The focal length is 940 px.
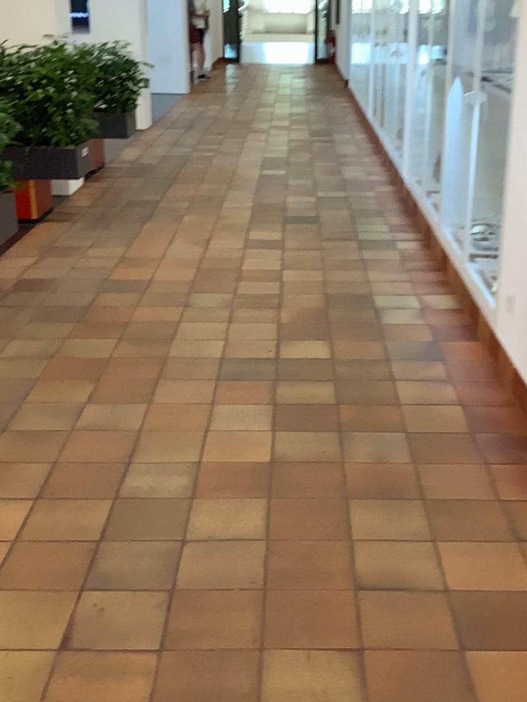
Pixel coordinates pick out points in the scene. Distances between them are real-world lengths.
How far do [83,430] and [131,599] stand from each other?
1066 millimetres

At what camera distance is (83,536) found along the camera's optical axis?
9.51 ft

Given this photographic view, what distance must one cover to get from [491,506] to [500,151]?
2.03 m

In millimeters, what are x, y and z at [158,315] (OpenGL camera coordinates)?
(-530, 182, -4804)

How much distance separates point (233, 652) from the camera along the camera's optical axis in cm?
241

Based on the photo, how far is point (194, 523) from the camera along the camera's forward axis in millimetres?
2967

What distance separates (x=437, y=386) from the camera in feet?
13.0

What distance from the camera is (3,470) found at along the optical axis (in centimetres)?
327

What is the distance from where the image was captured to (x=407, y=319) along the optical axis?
4.76 metres

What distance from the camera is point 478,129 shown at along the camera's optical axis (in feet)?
15.6

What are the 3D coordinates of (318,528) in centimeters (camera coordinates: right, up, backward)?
(17, -55, -294)

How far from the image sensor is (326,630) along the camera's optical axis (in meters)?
2.48

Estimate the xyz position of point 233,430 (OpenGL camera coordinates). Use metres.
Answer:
(-0.11, -0.30, -3.56)

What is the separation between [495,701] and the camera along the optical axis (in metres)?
2.23
